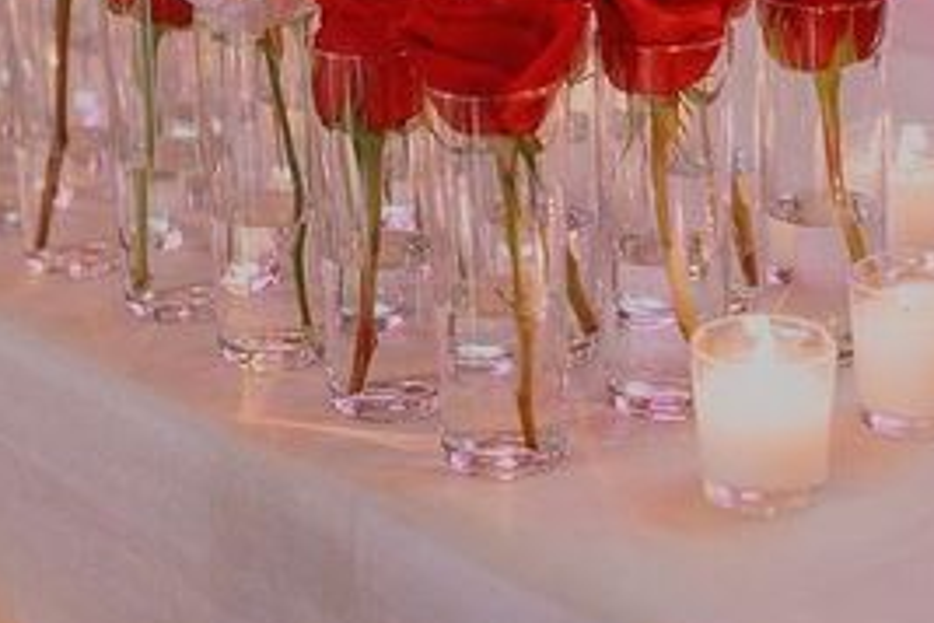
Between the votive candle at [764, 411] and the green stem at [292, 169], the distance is 26 centimetres.
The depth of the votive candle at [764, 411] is 192 centimetres.
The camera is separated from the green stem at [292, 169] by 208 centimetres.
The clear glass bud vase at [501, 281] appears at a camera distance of 198 centimetres.
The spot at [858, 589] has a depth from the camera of 187 centimetres.
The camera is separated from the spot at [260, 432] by 203 centimetres.
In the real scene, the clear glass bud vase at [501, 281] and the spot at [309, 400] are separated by 12 centimetres, point to point.
